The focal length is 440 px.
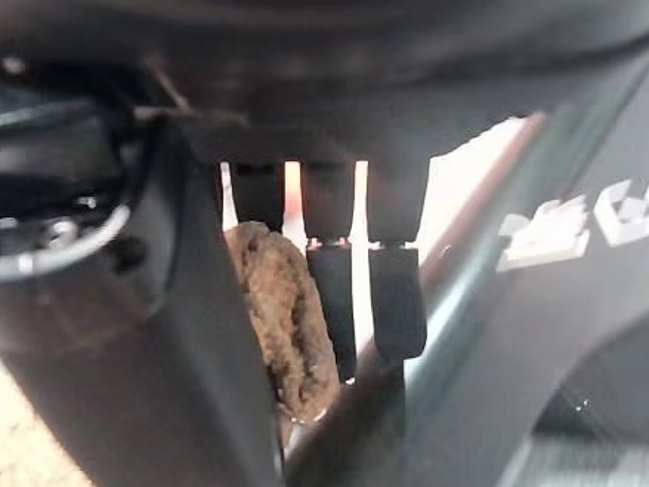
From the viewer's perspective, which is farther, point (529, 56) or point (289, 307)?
point (289, 307)

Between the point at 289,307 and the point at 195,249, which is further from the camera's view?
the point at 289,307

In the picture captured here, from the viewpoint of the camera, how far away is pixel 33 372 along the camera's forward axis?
5.8 centimetres

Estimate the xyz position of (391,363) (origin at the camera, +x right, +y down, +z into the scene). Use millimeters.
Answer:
(21, 39, 142)

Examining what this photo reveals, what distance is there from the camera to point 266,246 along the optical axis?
0.10m

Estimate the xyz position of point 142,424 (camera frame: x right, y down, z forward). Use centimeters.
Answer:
(-2.9, 2.9, 6.6)

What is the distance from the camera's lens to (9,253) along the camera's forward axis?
5.4 centimetres

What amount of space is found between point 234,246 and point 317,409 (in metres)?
0.04

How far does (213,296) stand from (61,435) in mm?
33

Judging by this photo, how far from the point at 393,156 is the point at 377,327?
5.6cm

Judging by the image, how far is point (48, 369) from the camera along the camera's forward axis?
5.8 cm

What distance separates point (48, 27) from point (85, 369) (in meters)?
0.04

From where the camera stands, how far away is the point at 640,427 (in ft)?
0.46

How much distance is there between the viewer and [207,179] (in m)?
0.07

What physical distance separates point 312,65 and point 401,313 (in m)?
0.08

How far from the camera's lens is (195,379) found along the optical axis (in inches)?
2.60

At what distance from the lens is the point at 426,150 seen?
0.257 ft

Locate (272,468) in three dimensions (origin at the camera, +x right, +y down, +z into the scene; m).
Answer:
(-0.011, 0.046, 0.088)

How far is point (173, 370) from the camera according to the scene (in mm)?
63

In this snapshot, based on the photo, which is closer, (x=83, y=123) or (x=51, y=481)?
(x=83, y=123)
